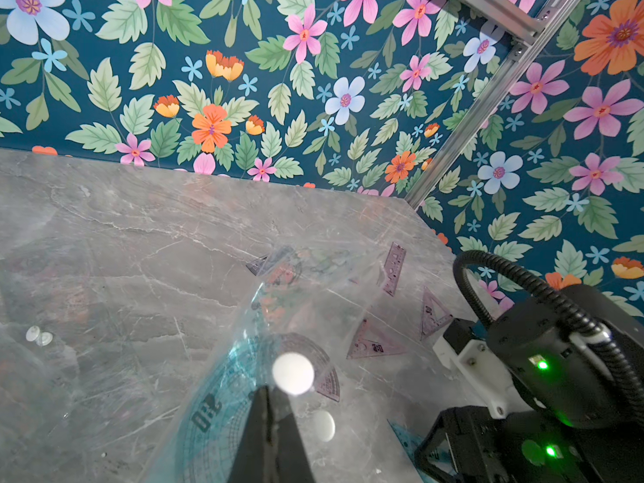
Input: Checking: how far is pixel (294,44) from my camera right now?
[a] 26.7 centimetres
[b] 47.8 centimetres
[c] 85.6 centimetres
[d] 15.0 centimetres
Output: [b]
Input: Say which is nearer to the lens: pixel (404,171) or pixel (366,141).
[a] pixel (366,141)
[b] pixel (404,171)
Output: [a]
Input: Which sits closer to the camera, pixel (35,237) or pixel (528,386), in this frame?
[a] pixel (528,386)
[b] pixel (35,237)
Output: [a]
